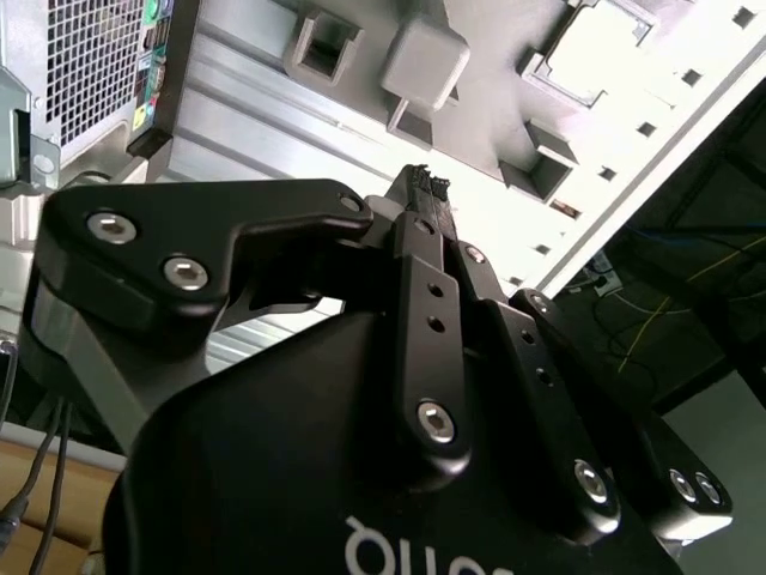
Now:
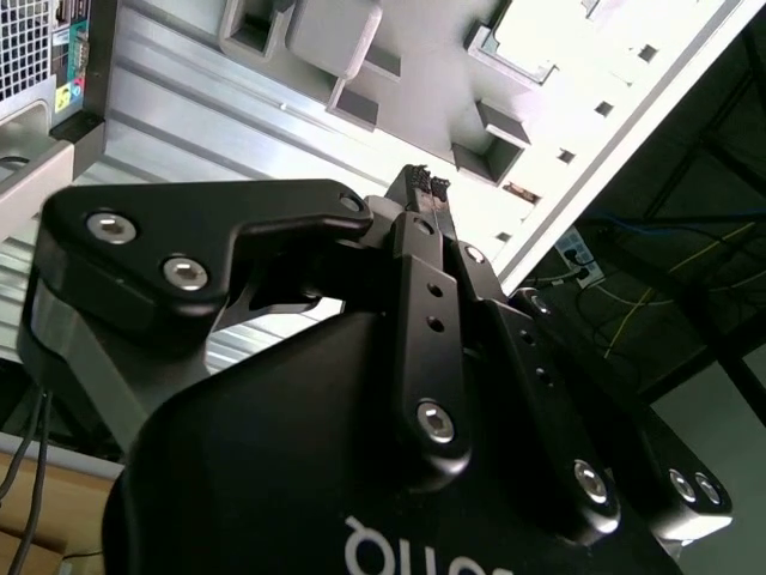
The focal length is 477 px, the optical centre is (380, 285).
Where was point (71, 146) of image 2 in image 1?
[145, 162]
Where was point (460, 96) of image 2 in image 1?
[509, 117]
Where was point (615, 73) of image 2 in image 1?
[660, 96]
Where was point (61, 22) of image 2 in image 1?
[146, 49]
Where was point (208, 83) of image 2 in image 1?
[270, 102]
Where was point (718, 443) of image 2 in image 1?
[736, 454]
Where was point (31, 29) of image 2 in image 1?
[124, 57]
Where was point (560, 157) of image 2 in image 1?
[601, 174]
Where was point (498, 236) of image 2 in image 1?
[537, 248]
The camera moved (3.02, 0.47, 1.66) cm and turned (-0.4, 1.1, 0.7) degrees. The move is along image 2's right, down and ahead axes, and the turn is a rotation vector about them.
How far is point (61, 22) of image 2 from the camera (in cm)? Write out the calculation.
Match in image 1: (146, 49)
Lens distortion: small
Corrected for the turn = (146, 49) rotated by (0.4, -1.1, -0.7) degrees = (131, 45)
Parallax in x = 131 - 61 = 70 px
Pixels from centre = 131 - 380 = -249 px
Depth = (focal length * move right - pixels from centre * move ahead) / parallax = (477 * 3.02 - (-249) * 1.66) / 70 = (1440.54 - (-413.34)) / 70 = 1853.88 / 70 = 26.5 cm
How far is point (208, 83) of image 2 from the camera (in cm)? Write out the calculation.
Match in image 1: (270, 102)
Lens distortion: small
Corrected for the turn = (270, 102) rotated by (0.4, -1.1, -0.7) degrees = (258, 99)
Parallax in x = 258 - 208 = 50 px
Pixels from centre = 258 - 380 = -122 px
Depth = (focal length * move right - pixels from centre * move ahead) / parallax = (477 * 3.02 - (-122) * 1.66) / 50 = (1440.54 - (-202.52)) / 50 = 1643.06 / 50 = 32.9 cm
